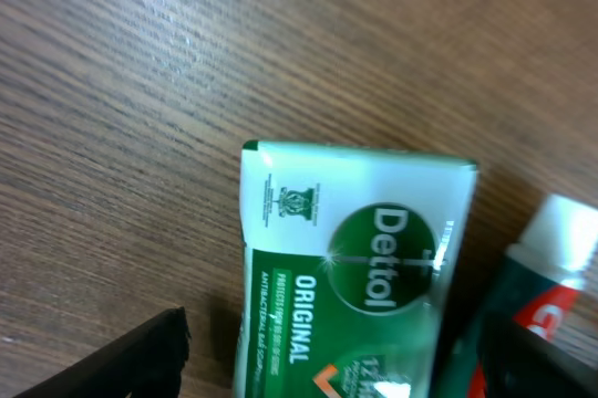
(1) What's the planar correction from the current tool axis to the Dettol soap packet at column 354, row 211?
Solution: 0.6cm to the right; 3.2cm up.
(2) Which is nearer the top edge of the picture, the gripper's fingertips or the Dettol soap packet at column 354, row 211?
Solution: The Dettol soap packet at column 354, row 211.
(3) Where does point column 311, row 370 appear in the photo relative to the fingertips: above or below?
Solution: Below.
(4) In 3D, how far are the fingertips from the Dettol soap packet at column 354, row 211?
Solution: 3.3cm.
